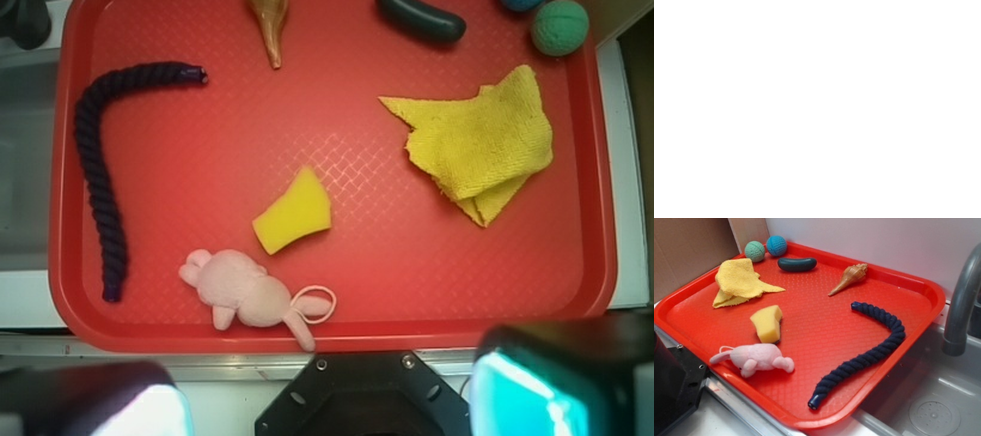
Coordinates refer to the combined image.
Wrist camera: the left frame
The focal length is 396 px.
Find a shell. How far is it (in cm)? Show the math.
Pixel: (266, 6)
Endpoints: (255, 16), (287, 5)
Size in pixels = √((287 - 255)² + (16 - 5)²) = 34 px
Real size ≈ 2.5 cm
Depth = focal length · real size / size in pixels = 396 · 2.5 / 34 = 29.1 cm
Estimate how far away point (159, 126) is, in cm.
29.4
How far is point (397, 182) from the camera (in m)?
0.296
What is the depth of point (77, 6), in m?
0.288
